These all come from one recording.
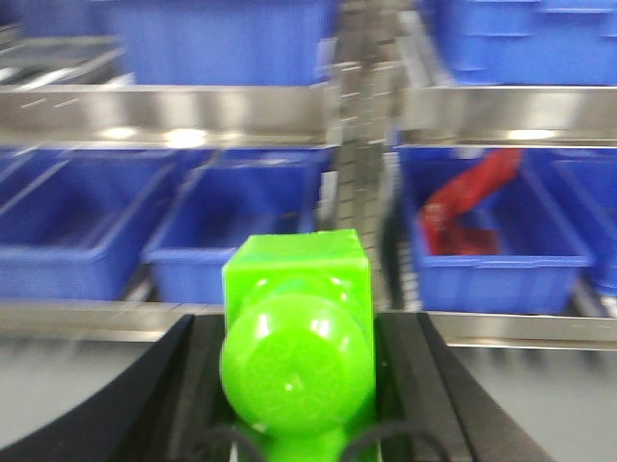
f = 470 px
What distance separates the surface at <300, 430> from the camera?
Around 94 millimetres.
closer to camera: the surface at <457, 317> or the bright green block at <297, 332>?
The bright green block at <297, 332>.
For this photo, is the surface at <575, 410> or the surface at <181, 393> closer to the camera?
The surface at <181, 393>.
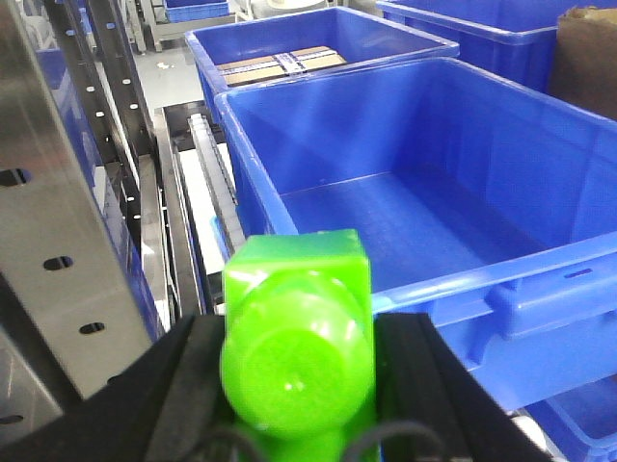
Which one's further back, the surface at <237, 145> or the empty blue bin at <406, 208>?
The empty blue bin at <406, 208>.
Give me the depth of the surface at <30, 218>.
Around 193 millimetres.
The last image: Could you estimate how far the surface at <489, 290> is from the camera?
Around 257 millimetres.
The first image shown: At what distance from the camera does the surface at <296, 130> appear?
Around 808 millimetres.
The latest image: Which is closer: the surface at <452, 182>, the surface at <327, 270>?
The surface at <327, 270>.
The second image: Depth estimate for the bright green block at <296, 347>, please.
Around 84 millimetres.
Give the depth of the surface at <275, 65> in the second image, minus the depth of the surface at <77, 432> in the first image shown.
940 millimetres.
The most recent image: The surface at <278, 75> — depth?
Around 960 millimetres.
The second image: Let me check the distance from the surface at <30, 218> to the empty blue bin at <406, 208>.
Around 485 millimetres.
